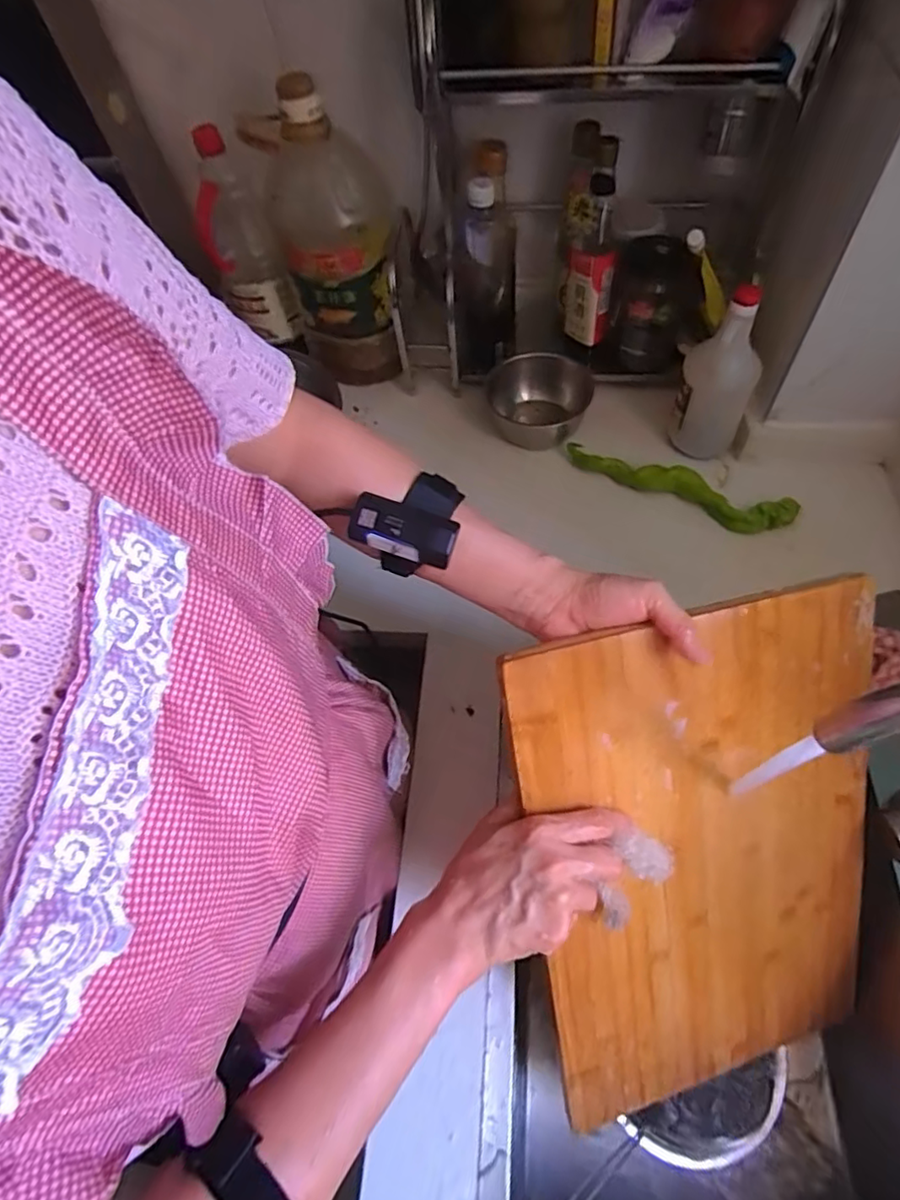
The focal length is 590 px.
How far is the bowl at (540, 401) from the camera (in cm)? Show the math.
Edges: (486, 394), (593, 394)
Real size ≈ 15.0 cm
Size in pixels = 593 − 486 = 107 px
Depth = focal length × real size / size in pixels = 590 × 15.0 / 107 = 82.7 cm
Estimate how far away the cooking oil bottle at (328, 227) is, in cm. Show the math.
Edges: (284, 73), (388, 380)
Real size ≈ 42.6 cm
Size in pixels = √((388 − 284)² + (380 − 73)²) = 324 px
Depth = focal length × real size / size in pixels = 590 × 42.6 / 324 = 77.6 cm
